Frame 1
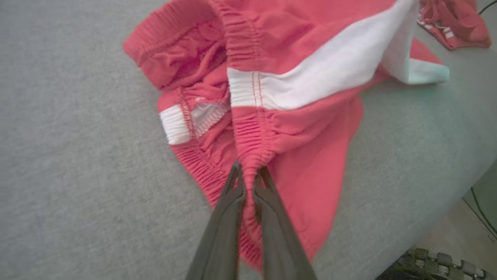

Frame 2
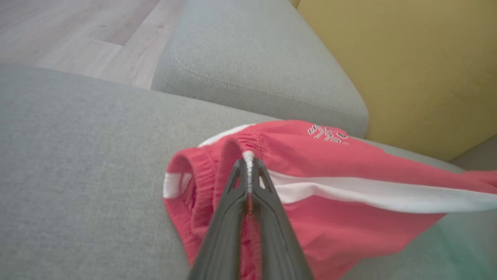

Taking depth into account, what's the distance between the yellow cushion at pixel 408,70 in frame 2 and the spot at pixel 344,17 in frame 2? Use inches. 15.0 inches.
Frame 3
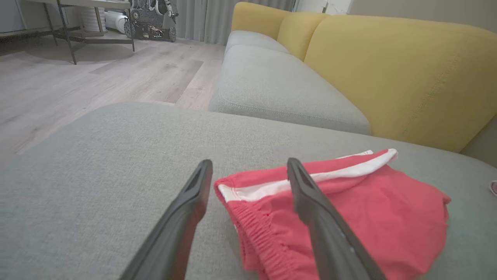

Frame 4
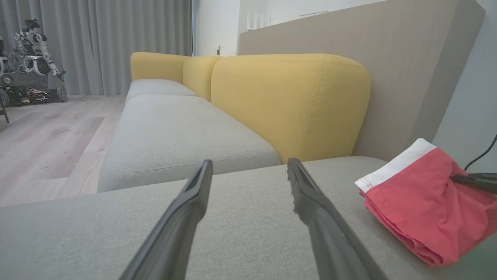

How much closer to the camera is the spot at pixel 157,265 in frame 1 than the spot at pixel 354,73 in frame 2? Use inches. 20.4 inches.
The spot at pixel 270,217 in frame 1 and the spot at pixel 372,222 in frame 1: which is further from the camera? The spot at pixel 372,222 in frame 1.
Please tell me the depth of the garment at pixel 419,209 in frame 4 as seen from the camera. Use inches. 10.4 inches.
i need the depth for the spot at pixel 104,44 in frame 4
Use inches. 109.0 inches.
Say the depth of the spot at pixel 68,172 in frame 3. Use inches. 8.8 inches.
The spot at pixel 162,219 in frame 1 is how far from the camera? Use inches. 4.2 inches.
